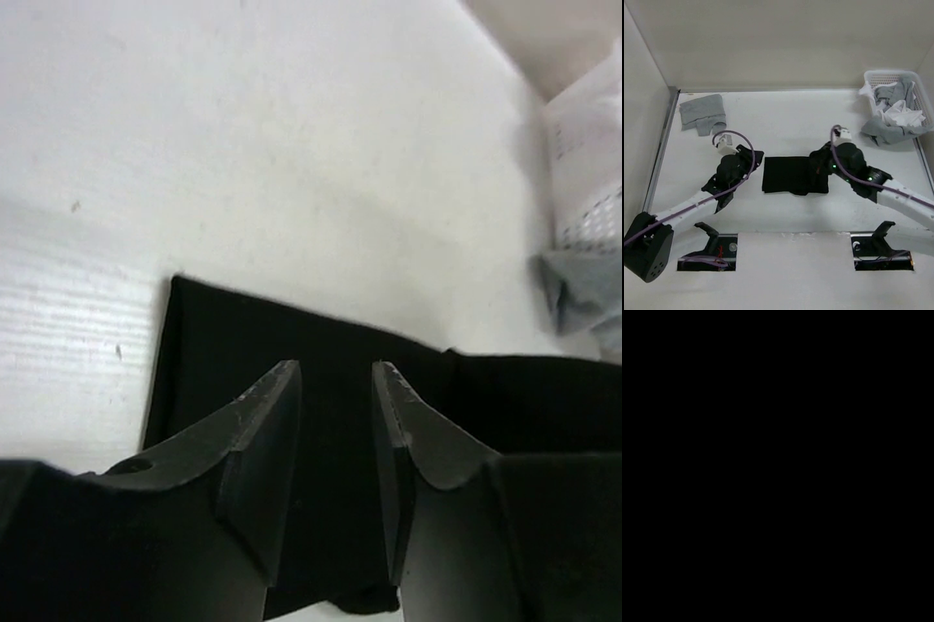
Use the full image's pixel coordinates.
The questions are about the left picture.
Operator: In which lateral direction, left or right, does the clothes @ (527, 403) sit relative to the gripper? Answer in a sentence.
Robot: Relative to the gripper, the clothes @ (527, 403) is on the right.
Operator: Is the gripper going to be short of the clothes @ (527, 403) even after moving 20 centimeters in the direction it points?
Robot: No.
